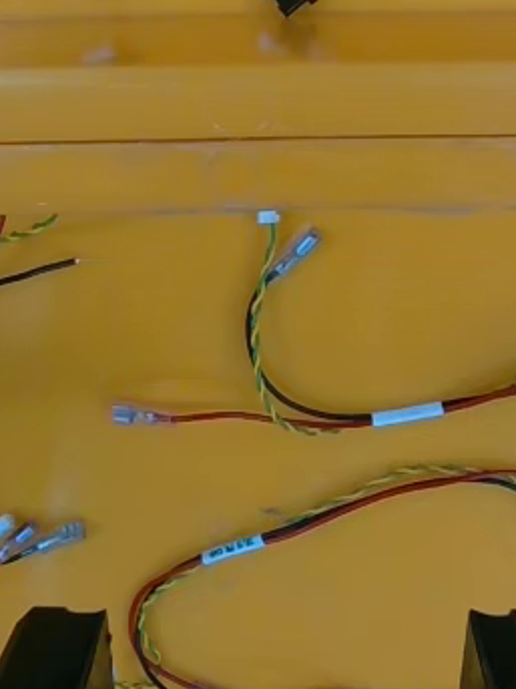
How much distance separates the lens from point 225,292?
0.801 ft

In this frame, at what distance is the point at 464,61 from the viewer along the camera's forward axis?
0.500 feet

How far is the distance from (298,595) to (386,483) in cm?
5.7

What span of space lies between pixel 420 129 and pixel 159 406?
0.140 m

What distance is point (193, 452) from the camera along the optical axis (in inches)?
10.70

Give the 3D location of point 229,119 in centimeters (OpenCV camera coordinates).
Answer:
(-0.6, -4.6, 15.8)

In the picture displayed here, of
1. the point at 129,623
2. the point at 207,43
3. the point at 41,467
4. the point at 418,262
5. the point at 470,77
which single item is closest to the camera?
the point at 470,77

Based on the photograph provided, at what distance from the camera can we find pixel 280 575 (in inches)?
11.61

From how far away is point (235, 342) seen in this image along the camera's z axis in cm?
25.2

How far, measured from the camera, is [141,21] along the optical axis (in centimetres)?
20.8

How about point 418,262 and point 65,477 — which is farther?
point 65,477

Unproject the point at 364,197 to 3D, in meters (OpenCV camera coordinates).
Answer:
(0.022, -0.031, 0.164)

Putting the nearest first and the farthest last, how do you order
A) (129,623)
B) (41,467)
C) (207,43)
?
(207,43), (41,467), (129,623)

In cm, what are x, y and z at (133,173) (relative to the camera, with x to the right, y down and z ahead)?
(-2.6, -3.6, 16.4)

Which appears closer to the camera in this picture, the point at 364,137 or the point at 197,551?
the point at 364,137

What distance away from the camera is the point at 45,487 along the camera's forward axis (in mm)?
280

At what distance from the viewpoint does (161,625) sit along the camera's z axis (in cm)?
30.8

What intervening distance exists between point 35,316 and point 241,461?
8.3cm

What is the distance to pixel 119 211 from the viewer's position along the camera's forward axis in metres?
0.168

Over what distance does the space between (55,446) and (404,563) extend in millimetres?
129

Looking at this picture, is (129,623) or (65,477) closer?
(65,477)

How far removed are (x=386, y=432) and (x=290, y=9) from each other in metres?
0.138

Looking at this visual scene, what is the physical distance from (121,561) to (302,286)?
0.124 meters
